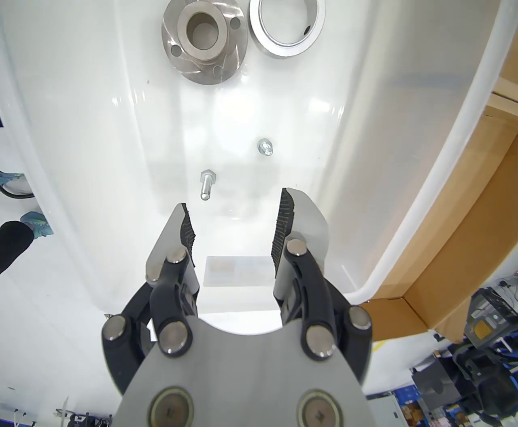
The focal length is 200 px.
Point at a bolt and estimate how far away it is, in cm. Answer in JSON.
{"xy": [207, 178], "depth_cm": 18.1}
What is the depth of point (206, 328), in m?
0.06
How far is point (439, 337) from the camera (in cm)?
235.6
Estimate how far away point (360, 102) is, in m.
0.15
